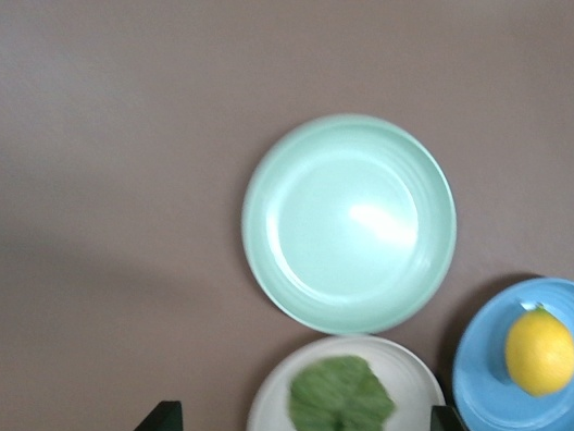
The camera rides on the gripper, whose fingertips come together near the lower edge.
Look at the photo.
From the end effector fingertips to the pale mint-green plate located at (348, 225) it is 0.258 metres.
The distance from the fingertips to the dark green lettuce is 0.259 metres.
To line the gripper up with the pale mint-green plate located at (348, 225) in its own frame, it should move 0.024 metres right and 0.079 metres up.
